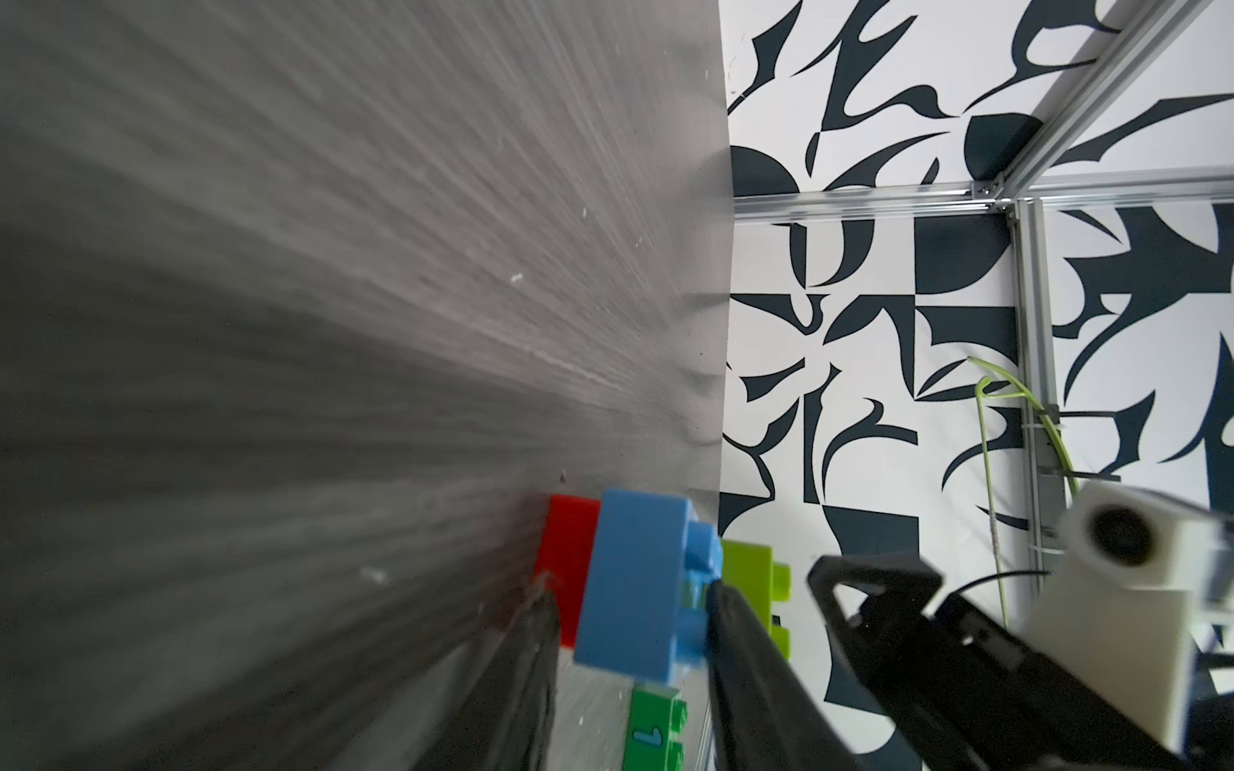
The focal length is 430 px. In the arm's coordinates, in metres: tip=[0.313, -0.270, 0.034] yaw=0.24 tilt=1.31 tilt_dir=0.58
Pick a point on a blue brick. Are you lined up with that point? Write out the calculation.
Blue brick: pixel (634, 586)
Where the gripper would land if lowered straight down: (577, 604)
Offset right in the picture ≈ -0.008 m (measured parallel to the ground, though from here the point appears right of the landing spot)
Offset up in the picture ≈ 0.011 m
Picture right, in the arm's axes = (cos(yaw), sin(yaw)) = (cos(0.24), sin(0.24)) = (0.971, 0.238)
Picture up, in the arm's axes = (-sin(yaw), cos(yaw)) = (-0.238, 0.971)
Move = offset right × picture right + offset up × picture up = -0.008 × (0.971, 0.238) + 0.011 × (-0.238, 0.971) = (-0.010, 0.009) m
Target = tip + move = (0.313, -0.270) + (-0.010, 0.009) = (0.303, -0.261) m
Distance to move = √((-0.010)² + 0.009²) = 0.013 m
Lined up (within 0.02 m)? 0.013 < 0.02, so yes
